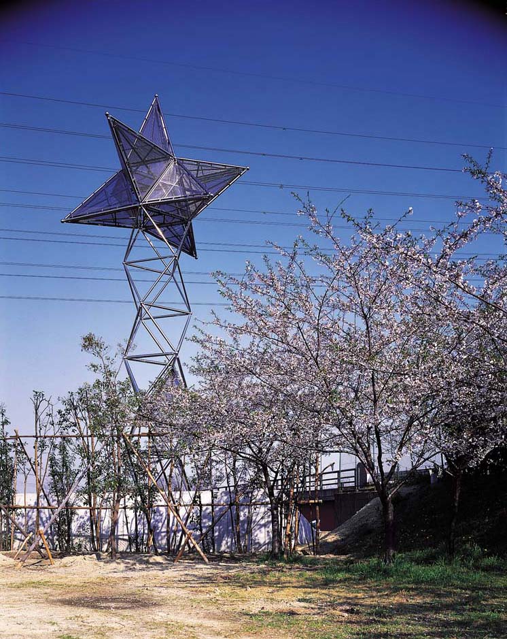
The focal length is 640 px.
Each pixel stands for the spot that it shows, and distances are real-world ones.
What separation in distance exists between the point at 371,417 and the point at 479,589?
3.10 m

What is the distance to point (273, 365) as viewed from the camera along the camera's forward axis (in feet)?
43.0

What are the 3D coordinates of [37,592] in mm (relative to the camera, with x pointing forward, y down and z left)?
(10703, 4591, 3647)

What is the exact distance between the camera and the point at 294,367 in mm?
12414

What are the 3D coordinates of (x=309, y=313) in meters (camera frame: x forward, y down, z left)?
(11.88, -0.11, -1.05)

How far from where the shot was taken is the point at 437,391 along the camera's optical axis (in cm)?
1057

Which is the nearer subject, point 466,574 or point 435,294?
point 435,294

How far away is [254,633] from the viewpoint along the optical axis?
727cm

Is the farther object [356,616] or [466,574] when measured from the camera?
[466,574]

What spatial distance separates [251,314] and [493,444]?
5.32 m

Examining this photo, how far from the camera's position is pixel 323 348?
12125mm

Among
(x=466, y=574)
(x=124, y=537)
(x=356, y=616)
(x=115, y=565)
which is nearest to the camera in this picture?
(x=356, y=616)

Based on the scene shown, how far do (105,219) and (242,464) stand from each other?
8.06 meters

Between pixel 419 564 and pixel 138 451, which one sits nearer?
pixel 419 564

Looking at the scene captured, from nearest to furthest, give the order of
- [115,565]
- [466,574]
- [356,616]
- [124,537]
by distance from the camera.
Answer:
[356,616] < [466,574] < [115,565] < [124,537]

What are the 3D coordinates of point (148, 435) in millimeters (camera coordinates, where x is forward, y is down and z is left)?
(15789, 2871, 2610)

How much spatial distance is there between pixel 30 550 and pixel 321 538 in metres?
8.60

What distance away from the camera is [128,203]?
59.3ft

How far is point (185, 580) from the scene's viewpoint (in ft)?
39.6

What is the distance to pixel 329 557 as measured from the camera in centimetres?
1573

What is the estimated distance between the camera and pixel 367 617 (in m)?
8.01

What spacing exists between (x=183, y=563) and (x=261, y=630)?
7755 mm

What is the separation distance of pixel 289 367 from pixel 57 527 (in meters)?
9.18
